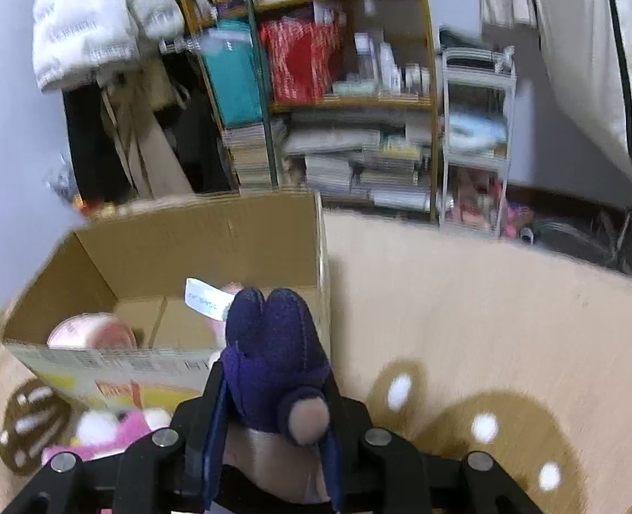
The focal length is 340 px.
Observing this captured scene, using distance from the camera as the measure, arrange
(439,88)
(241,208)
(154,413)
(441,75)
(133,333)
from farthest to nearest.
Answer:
(439,88) > (441,75) > (133,333) > (241,208) > (154,413)

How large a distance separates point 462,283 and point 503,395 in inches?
5.10

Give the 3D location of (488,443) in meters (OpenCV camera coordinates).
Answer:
(0.131, 0.130, 0.201)

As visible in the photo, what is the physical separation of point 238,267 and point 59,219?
46.72 inches

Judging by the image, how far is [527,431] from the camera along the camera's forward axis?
200mm

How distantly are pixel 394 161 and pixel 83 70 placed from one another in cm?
91.2

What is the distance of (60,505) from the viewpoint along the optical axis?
39 millimetres

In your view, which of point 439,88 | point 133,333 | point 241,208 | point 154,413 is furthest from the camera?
point 439,88

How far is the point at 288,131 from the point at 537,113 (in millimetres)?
863

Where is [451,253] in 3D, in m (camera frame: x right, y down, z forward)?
(0.153, -0.006, 0.367)

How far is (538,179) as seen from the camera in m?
1.062

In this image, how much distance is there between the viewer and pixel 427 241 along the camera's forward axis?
0.388 meters

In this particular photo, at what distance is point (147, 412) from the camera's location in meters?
0.188

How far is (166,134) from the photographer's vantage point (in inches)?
41.02

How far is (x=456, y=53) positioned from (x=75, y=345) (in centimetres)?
91.4

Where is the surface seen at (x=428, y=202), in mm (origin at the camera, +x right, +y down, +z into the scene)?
(347, -169, 1009)

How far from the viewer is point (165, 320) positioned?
0.322 m

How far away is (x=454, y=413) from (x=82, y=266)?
0.366 meters

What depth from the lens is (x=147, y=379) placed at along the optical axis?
0.182 m

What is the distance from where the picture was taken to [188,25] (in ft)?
2.670

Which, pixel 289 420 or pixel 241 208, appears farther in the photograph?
pixel 241 208

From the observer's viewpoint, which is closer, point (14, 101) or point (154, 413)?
point (154, 413)
